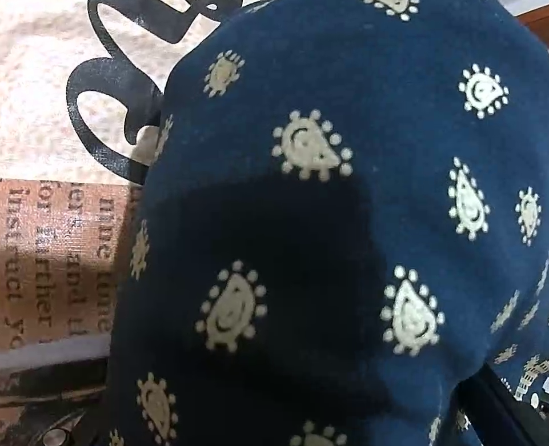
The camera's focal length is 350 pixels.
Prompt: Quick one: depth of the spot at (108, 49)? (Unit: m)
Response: 0.12m

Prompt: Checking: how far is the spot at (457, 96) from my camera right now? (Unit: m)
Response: 0.06m

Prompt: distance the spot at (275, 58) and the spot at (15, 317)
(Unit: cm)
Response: 11cm

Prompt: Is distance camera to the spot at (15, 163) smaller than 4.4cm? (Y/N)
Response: N

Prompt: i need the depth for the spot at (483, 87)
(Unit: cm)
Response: 6cm

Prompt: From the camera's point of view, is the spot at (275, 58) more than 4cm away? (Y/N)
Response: Y

